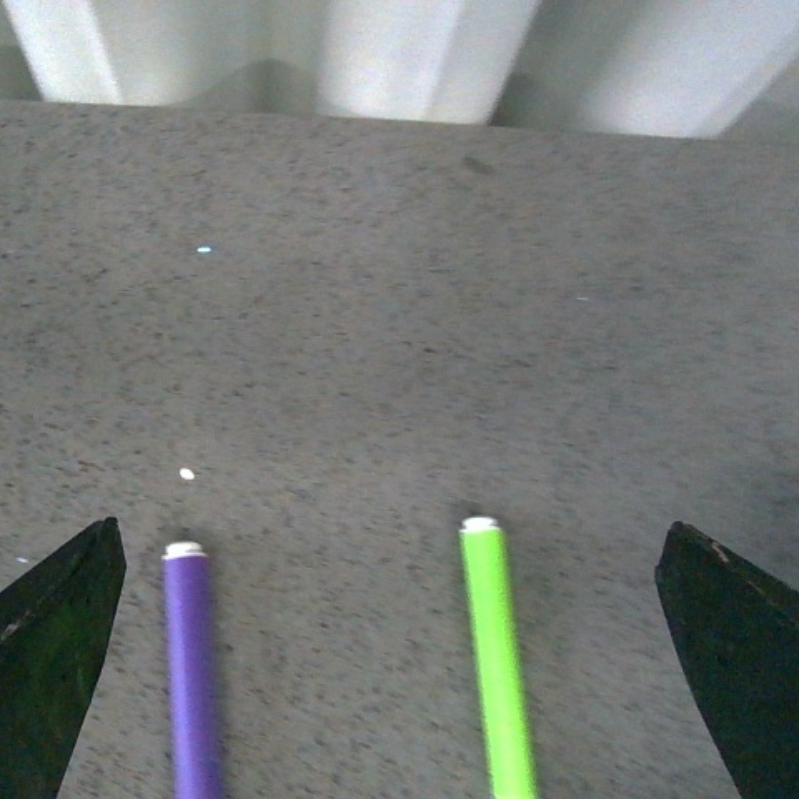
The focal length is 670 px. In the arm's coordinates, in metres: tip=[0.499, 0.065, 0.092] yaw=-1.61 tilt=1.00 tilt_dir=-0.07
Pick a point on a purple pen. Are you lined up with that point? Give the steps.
Purple pen: pixel (193, 691)
Where the gripper would land, going straight down: (317, 666)
Offset right in the image ~ -0.044 m
Offset up in the image ~ -0.011 m
Image right, in the arm's axes = (cos(yaw), sin(yaw)) = (cos(-1.61), sin(-1.61)) = (-0.039, -0.999)
Image up, in the arm's axes = (-sin(yaw), cos(yaw)) = (0.999, -0.039)
Move = offset right * image right + offset up * image up = -0.044 * (-0.039, -0.999) + (-0.011) * (0.999, -0.039) = (-0.009, 0.044) m
Target = tip + move = (0.499, 0.065) + (-0.009, 0.044) = (0.490, 0.109) m
Length of the move = sqrt((-0.009)**2 + 0.044**2) = 0.045 m
Lined up (within 0.02 m)? 0.045 >= 0.02, so no
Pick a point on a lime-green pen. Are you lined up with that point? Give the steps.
Lime-green pen: pixel (508, 741)
Where the gripper would land, going straight down: (317, 666)
Offset right in the image ~ 0.069 m
Offset up in the image ~ -0.025 m
Image right, in the arm's axes = (cos(yaw), sin(yaw)) = (cos(-1.61), sin(-1.61)) = (-0.039, -0.999)
Image up, in the arm's axes = (-sin(yaw), cos(yaw)) = (0.999, -0.039)
Move = offset right * image right + offset up * image up = 0.069 * (-0.039, -0.999) + (-0.025) * (0.999, -0.039) = (-0.028, -0.068) m
Target = tip + move = (0.499, 0.065) + (-0.028, -0.068) = (0.471, -0.003) m
Length of the move = sqrt((-0.028)**2 + (-0.068)**2) = 0.074 m
Lined up (within 0.02 m)? 0.074 >= 0.02, so no
